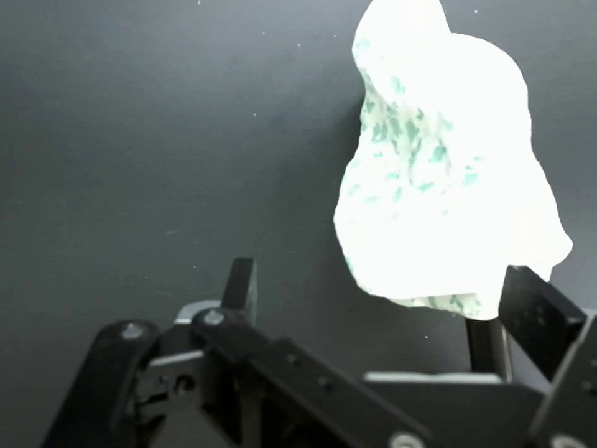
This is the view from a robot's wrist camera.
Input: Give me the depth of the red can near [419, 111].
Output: There isn't a red can in this view.
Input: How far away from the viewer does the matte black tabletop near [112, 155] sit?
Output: ~396 mm
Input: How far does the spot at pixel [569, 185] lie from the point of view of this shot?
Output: ~391 mm
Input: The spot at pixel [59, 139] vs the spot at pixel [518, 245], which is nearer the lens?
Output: the spot at pixel [518, 245]
